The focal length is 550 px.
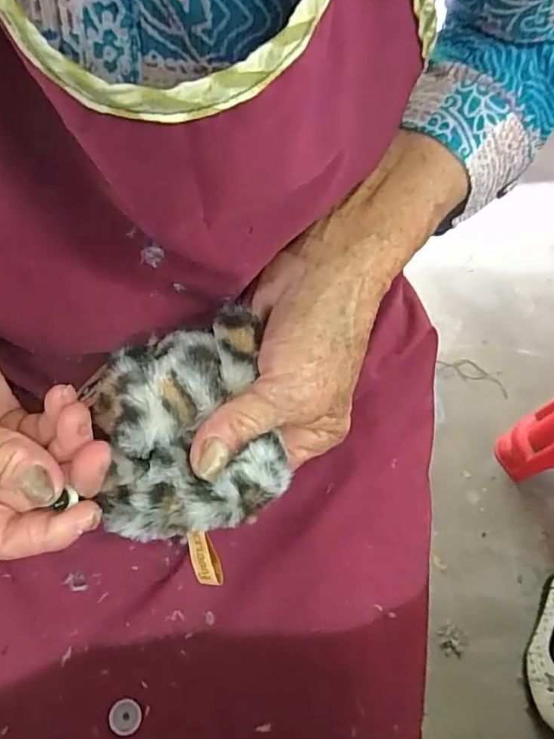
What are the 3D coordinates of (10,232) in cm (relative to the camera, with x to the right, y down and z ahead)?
(-9.6, -4.8, 19.0)

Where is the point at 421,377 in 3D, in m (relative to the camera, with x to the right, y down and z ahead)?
(0.089, 0.007, 0.354)

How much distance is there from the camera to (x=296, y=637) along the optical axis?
29.0cm

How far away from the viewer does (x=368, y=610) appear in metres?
0.294

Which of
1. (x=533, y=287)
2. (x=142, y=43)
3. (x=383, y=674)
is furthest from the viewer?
(x=533, y=287)

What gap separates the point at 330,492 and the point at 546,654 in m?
0.721

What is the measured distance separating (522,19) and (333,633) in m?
0.306

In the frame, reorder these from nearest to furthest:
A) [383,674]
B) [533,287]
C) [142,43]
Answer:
1. [142,43]
2. [383,674]
3. [533,287]

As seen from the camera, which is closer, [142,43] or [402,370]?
[142,43]

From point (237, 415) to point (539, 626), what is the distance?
0.826 metres

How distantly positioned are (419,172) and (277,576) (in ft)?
0.720

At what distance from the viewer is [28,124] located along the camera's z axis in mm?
174

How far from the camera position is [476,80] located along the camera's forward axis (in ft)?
0.899

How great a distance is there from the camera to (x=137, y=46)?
0.175m

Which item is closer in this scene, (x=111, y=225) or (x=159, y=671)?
(x=111, y=225)

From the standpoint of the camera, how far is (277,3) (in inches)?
7.04

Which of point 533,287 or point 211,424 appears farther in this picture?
point 533,287

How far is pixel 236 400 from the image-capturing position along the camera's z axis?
23.7cm

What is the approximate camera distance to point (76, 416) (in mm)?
224

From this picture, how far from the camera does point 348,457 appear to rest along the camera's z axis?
31.1cm

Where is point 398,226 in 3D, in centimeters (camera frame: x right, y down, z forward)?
(5.2, -6.1, 25.0)

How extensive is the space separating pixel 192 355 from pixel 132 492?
69 millimetres

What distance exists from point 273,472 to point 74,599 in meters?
0.146
